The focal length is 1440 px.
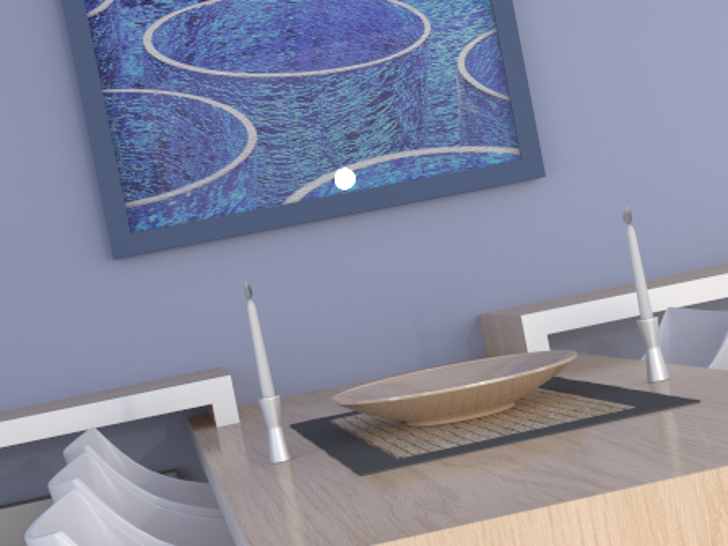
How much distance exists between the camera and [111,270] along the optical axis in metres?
4.02

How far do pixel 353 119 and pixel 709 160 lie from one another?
1.09 meters

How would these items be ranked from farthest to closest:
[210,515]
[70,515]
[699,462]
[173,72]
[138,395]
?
[173,72] → [138,395] → [210,515] → [70,515] → [699,462]

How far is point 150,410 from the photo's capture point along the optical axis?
3.58 metres

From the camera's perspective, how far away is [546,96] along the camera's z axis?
423 cm

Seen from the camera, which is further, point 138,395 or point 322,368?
point 322,368

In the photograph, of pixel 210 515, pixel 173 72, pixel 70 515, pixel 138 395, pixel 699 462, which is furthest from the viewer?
pixel 173 72

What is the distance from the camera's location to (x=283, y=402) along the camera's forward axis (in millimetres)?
3943

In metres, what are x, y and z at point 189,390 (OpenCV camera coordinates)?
(-0.44, 0.30, 3.59)

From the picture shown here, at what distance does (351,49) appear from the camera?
4073mm

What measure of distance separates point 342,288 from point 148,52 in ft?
2.80

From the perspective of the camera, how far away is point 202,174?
158 inches

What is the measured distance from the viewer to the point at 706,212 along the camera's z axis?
4.30 meters

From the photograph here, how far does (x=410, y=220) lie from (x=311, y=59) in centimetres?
54

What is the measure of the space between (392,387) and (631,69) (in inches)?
65.4

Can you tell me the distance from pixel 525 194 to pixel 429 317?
0.46 m

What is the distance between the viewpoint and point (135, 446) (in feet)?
13.2

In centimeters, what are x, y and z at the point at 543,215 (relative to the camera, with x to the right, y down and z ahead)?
(52, -17, 423)

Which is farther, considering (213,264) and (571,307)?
(213,264)

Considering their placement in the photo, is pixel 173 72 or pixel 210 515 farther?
pixel 173 72

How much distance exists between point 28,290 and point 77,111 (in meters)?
0.52

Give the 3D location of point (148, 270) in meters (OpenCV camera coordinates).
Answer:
(-0.61, -0.01, 4.04)

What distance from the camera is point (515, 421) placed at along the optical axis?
8.59 ft
